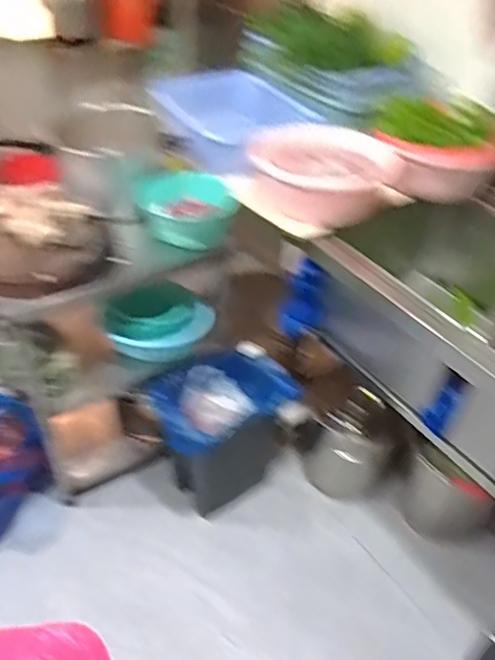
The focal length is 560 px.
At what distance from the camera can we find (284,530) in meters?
1.61

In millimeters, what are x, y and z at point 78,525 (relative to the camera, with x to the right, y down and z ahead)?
(-500, 577, 1558)

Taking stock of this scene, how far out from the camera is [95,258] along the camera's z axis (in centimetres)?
125.0

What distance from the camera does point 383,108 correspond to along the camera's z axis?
163.9 cm

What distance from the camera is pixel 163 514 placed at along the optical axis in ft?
5.35

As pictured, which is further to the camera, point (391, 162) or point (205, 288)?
point (205, 288)

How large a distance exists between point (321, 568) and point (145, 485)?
58.8cm

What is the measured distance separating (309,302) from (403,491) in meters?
0.61

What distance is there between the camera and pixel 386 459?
5.345ft

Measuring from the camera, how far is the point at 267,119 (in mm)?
1751

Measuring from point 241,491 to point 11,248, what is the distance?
92.2 cm

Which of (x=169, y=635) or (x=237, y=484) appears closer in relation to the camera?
(x=169, y=635)

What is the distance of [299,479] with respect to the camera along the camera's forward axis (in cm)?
168.4

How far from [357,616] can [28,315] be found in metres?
1.14

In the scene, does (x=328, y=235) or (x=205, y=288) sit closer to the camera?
(x=328, y=235)

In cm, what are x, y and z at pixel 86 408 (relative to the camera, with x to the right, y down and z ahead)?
(-43.6, 22.0, 149.8)

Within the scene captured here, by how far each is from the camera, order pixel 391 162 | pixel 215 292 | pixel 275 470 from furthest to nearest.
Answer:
pixel 215 292, pixel 275 470, pixel 391 162

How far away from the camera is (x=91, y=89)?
270.3cm

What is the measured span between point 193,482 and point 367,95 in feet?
3.85

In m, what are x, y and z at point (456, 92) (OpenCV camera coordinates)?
(0.519, -0.564, 1.548)

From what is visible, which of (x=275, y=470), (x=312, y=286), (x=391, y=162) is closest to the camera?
(x=391, y=162)

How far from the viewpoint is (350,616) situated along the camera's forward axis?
1420mm

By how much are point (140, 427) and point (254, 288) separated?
0.66m
